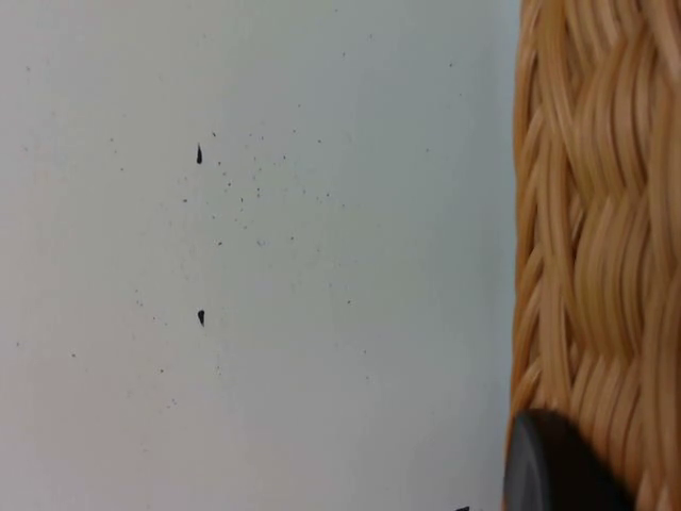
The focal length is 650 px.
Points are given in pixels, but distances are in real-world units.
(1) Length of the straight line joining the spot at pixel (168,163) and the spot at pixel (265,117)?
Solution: 1.5 inches
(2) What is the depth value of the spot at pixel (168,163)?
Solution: 8.7 inches
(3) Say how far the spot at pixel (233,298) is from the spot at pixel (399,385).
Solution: 3.1 inches
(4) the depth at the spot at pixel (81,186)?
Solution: 8.3 inches
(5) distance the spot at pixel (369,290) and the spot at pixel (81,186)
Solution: 4.3 inches
